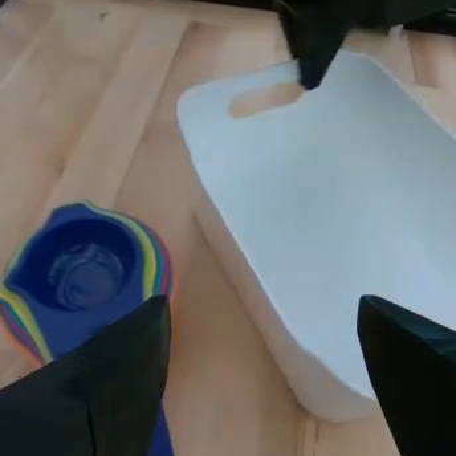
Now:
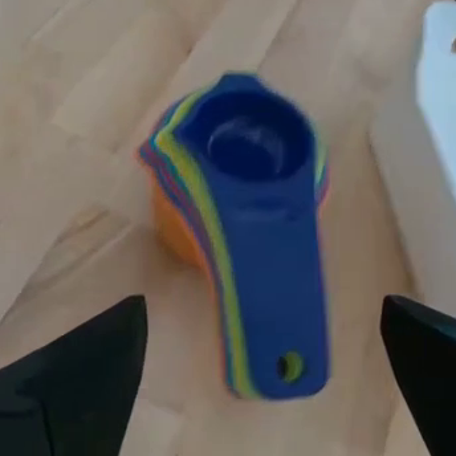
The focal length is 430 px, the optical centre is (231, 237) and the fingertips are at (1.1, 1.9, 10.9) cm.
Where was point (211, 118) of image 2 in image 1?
[44, 257]
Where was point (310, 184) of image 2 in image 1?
[138, 296]
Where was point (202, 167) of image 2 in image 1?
[31, 307]
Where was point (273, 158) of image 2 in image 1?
[115, 274]
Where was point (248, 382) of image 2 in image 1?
out of view
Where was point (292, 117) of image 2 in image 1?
[119, 232]
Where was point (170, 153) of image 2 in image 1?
[8, 299]
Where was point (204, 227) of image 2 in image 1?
[43, 359]
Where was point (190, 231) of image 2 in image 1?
[38, 362]
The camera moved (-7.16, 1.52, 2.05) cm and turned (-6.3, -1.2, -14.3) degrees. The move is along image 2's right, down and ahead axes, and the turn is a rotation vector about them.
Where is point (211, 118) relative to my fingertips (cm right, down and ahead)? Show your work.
Match in image 1: (44, 257)
Lens distortion: small
Corrected for the turn = (44, 257) rotated by (6.3, 1.2, 14.3) degrees = (60, 165)
Parallax in x = 60 - 211 = -151 px
Pixels from centre = 60 - 231 = -171 px
Depth = (focal length * move right - pixels from centre * move ahead) / parallax = (430 * (-7.16) - (-171) * 2.05) / (-151) = (-3078.8 - (-350.55)) / (-151) = -2728.25 / (-151) = 18.1 cm
Right of the camera = (x - centre x) * depth / focal length = (211 - 231) * 18.1 / 430 = -0.8 cm
Down from the camera = (y - centre y) * depth / focal length = (118 - 237) * 18.1 / 430 = -5.0 cm
From the fingertips = (right, down, depth) - fingertips = (-0.8, -5.0, 18.1) - (1.1, 1.9, 10.9) = (-1.9, -6.9, 7.2) cm
Would the fingertips close on that exact spot? no
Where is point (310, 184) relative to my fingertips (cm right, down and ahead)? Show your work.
Match in image 1: (138, 296)
Lens distortion: small
Corrected for the turn = (138, 296) rotated by (6.3, 1.2, 14.3) degrees = (142, 225)
Parallax in x = 142 - 310 = -168 px
Pixels from centre = 142 - 231 = -89 px
Depth = (focal length * move right - pixels from centre * move ahead) / parallax = (430 * (-7.16) - (-89) * 2.05) / (-168) = (-3078.8 - (-182.45)) / (-168) = -2896.35 / (-168) = 17.2 cm
Right of the camera = (x - centre x) * depth / focal length = (310 - 231) * 17.2 / 430 = 3.2 cm
Down from the camera = (y - centre y) * depth / focal length = (184 - 237) * 17.2 / 430 = -2.1 cm
From the fingertips = (right, down, depth) - fingertips = (3.2, -2.1, 17.2) - (1.1, 1.9, 10.9) = (2.1, -4.0, 6.3) cm
Would the fingertips close on that exact spot? no
